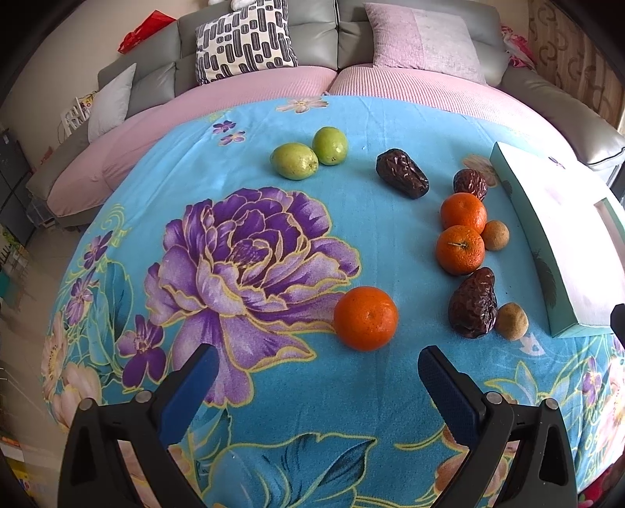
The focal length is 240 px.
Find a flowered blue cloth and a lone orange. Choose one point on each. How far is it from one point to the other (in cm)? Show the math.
Flowered blue cloth: pixel (242, 422), depth ~ 11.2 cm
Lone orange: pixel (366, 317), depth ~ 11.9 cm
Gap across the image ~ 9.1 cm
Depth gap = 11.9 - 11.2 = 0.7 cm
Total distance = sqrt(gap across the image**2 + depth gap**2) = sqrt(9.1**2 + 0.7**2) = 9.1 cm
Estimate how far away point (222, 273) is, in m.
0.166
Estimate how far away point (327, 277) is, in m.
0.159
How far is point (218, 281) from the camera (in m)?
0.163
